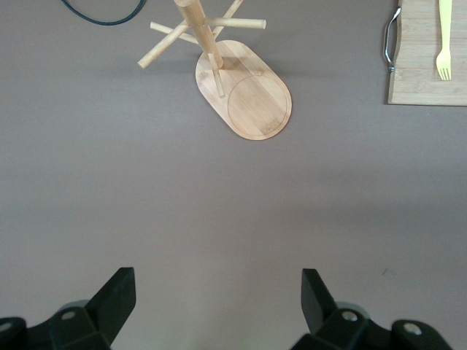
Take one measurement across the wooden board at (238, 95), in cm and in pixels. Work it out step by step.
Physical size ≈ 13.4 cm
Endpoints: (218, 113), (269, 68)
Size in pixels = √((269 − 218)² + (113 − 68)²) = 68 px
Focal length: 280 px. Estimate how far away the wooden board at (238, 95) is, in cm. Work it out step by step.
Distance = focal length × physical size / size in pixels = 280 × 13.4 / 68 = 55.2 cm
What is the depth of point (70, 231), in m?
0.638
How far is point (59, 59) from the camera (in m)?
0.584
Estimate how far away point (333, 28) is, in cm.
55.0
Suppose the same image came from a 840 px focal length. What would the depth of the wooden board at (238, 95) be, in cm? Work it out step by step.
Distance = focal length × physical size / size in pixels = 840 × 13.4 / 68 = 165.5 cm
